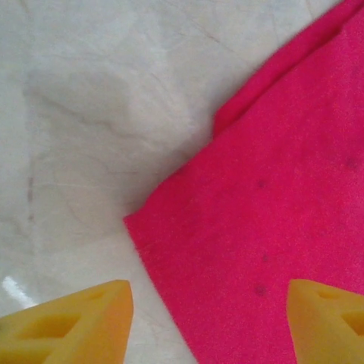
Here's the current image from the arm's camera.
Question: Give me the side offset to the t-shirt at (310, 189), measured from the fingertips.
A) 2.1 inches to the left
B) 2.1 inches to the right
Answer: B

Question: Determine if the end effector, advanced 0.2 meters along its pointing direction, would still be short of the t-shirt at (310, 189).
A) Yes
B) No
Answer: B

